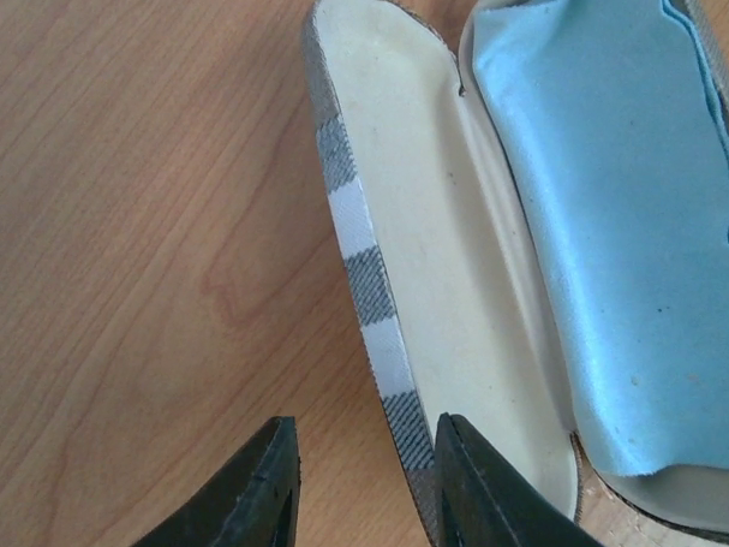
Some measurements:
Measured in 3D, the distance from the light blue cloth @ (615,224) to point (148,97) is 0.163m.
Measured in 3D, the distance from the brown striped case @ (423,224) to point (715,299) is 0.074m.
In this photo, of point (196,152) and the light blue cloth @ (615,224), the more distant one is point (196,152).
From the lens, point (120,372) is about 0.160m away.
The direct distance between point (388,537) and point (328,444) works out to 0.034m.
The scene depth at the brown striped case @ (423,224) is 0.138m.
The picture puts point (388,537) at a depth of 0.146m.
